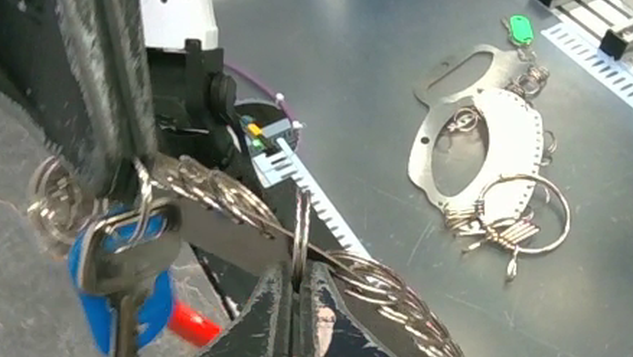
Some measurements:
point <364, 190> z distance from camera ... 59 cm
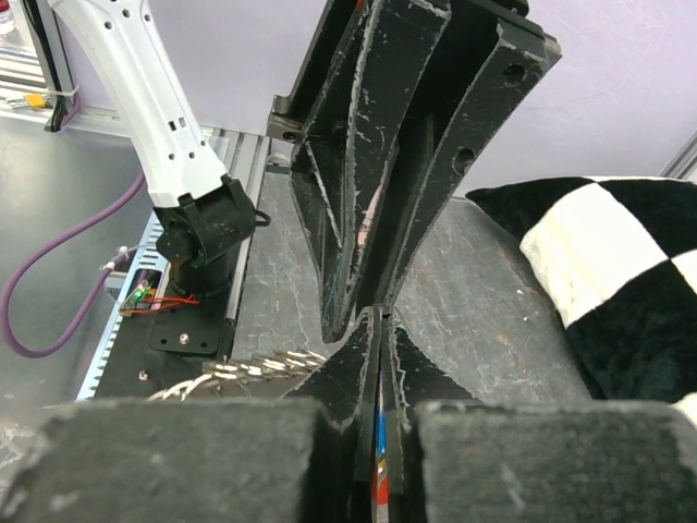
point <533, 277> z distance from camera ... 69 cm
